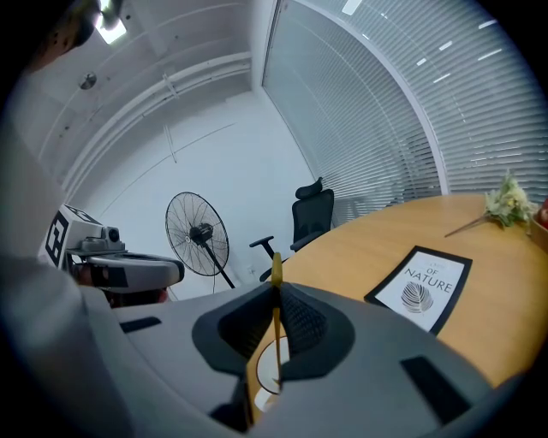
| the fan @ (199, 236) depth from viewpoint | 0.99 meters |
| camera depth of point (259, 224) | 1.40 meters |
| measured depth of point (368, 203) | 0.80 meters |
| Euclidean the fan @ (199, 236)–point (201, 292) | 0.91 meters |
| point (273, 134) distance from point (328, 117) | 0.77 meters |
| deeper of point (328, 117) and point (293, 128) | Point (293, 128) |
